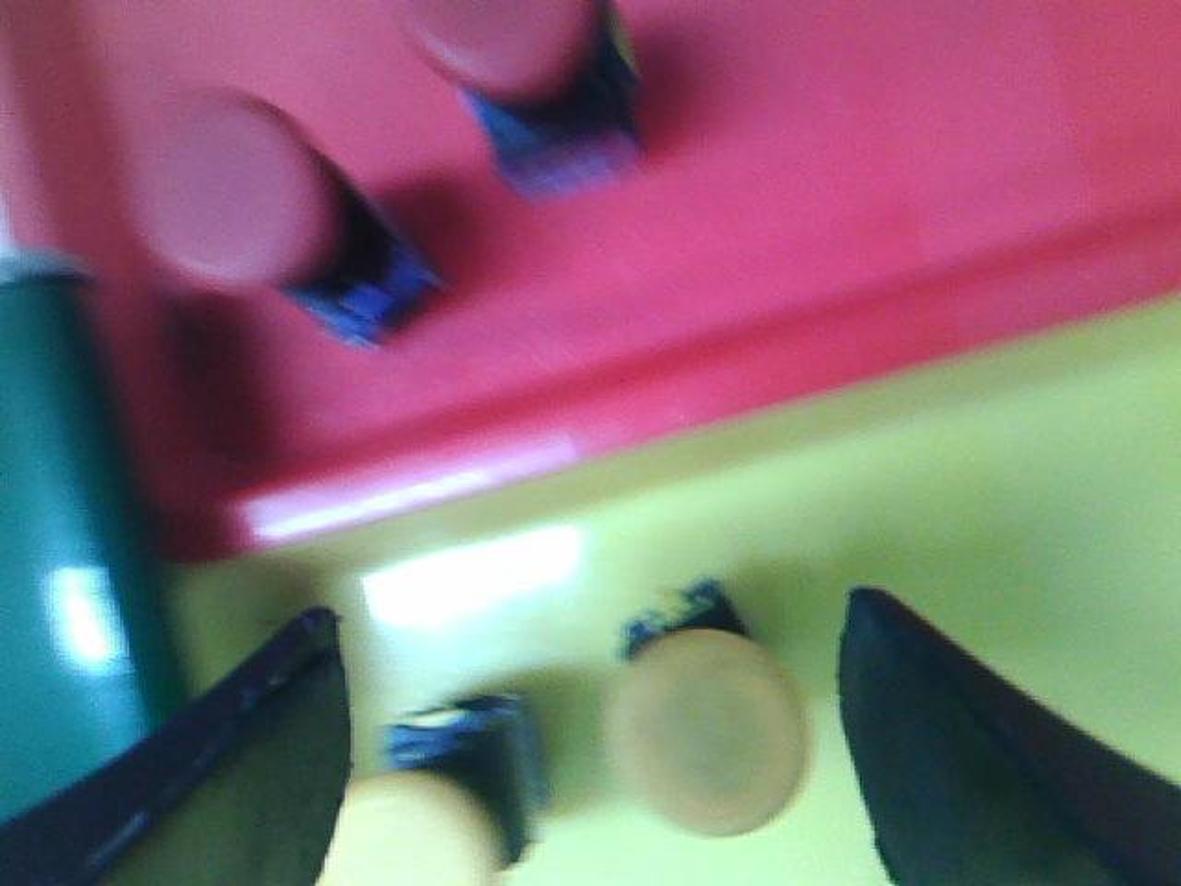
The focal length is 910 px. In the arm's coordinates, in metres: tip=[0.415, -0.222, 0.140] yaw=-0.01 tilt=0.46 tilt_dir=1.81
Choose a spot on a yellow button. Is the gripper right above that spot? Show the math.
Yellow button: at (707, 720)
Where the gripper would land: (661, 580)
Offset right in the image ≈ 0.011 m
Offset up in the image ≈ -0.019 m
Image right, in the arm's axes = (cos(yaw), sin(yaw)) = (cos(-0.01), sin(-0.01)) = (1.000, -0.010)
Image up, in the arm's axes = (-sin(yaw), cos(yaw)) = (0.010, 1.000)
Move = offset right · image right + offset up · image up = 0.011 · (1.000, -0.010) + (-0.019) · (0.010, 1.000) = (0.011, -0.019) m
Target = tip + move = (0.415, -0.222) + (0.011, -0.019) = (0.426, -0.241) m
Distance to move = √(0.011² + (-0.019)²) = 0.022 m
Lined up (within 0.02 m)? 0.022 ≥ 0.02, so no
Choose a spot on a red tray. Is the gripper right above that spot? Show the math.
Red tray: at (879, 189)
Where the gripper would land: (661, 580)
Offset right in the image ≈ 0.059 m
Offset up in the image ≈ 0.102 m
Image right, in the arm's axes = (cos(yaw), sin(yaw)) = (cos(-0.01), sin(-0.01)) = (1.000, -0.010)
Image up, in the arm's axes = (-sin(yaw), cos(yaw)) = (0.010, 1.000)
Move = offset right · image right + offset up · image up = 0.059 · (1.000, -0.010) + 0.102 · (0.010, 1.000) = (0.060, 0.101) m
Target = tip + move = (0.415, -0.222) + (0.060, 0.101) = (0.475, -0.121) m
Distance to move = √(0.060² + 0.101²) = 0.117 m
Lined up (within 0.02 m)? 0.117 ≥ 0.02, so no
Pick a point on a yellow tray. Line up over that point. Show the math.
Yellow tray: at (999, 488)
Where the gripper would land: (661, 580)
Offset right in the image ≈ 0.086 m
Offset up in the image ≈ 0.023 m
Image right, in the arm's axes = (cos(yaw), sin(yaw)) = (cos(-0.01), sin(-0.01)) = (1.000, -0.010)
Image up, in the arm's axes = (-sin(yaw), cos(yaw)) = (0.010, 1.000)
Move = offset right · image right + offset up · image up = 0.086 · (1.000, -0.010) + 0.023 · (0.010, 1.000) = (0.086, 0.022) m
Target = tip + move = (0.415, -0.222) + (0.086, 0.022) = (0.501, -0.200) m
Distance to move = √(0.086² + 0.022²) = 0.089 m
Lined up before moving (within 0.02 m)? 0.089 ≥ 0.02, so no
